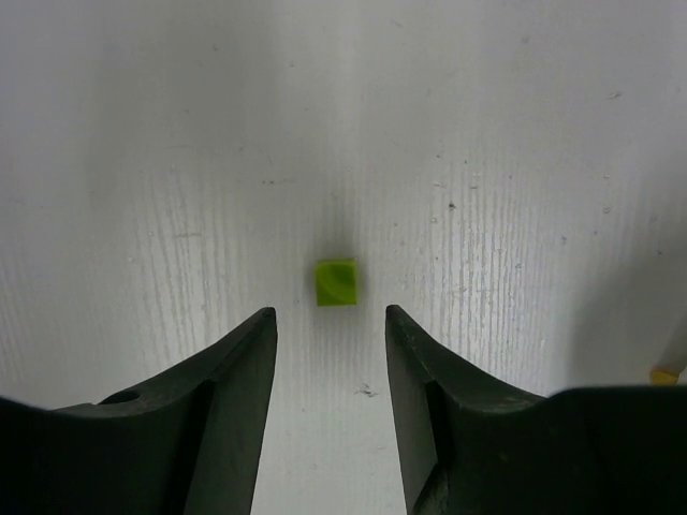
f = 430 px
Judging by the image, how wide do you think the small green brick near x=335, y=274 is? about 1.6 centimeters
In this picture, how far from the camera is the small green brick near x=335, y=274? about 16.9 centimeters
